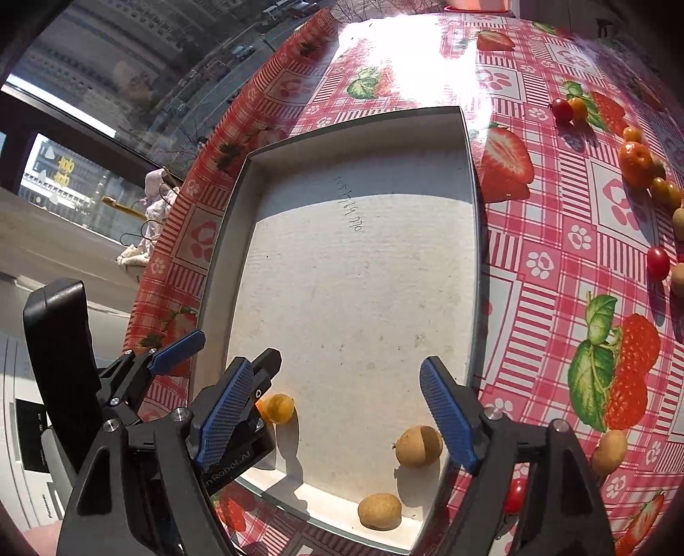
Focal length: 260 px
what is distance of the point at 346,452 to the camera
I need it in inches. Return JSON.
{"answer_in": 6.1}
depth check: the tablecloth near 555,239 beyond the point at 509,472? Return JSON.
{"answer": true}
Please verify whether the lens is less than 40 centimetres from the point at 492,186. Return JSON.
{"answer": true}
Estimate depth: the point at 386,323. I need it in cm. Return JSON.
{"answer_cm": 16.4}
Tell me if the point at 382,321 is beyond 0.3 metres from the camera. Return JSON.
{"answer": false}
